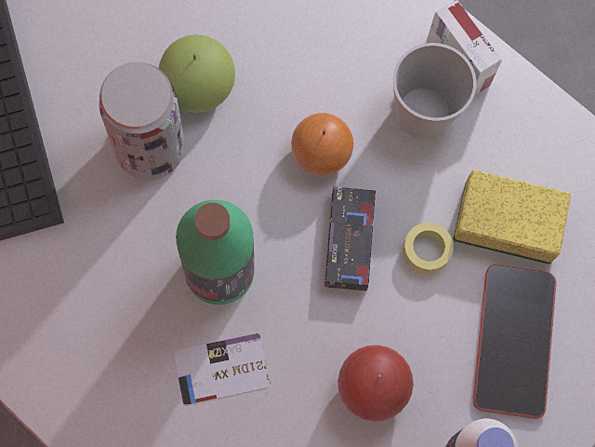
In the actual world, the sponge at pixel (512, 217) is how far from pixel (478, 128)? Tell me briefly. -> Somewhere around 11.6 centimetres.
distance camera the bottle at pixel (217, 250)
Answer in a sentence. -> Its depth is about 103.3 centimetres.
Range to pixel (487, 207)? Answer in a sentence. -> The camera is 116.7 centimetres from pixel (487, 207).
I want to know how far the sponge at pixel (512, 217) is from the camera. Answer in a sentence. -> The camera is 116.5 centimetres from the sponge at pixel (512, 217).
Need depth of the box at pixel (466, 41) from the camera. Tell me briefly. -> Around 118.5 centimetres.
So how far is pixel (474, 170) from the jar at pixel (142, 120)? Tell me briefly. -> ~33.6 centimetres
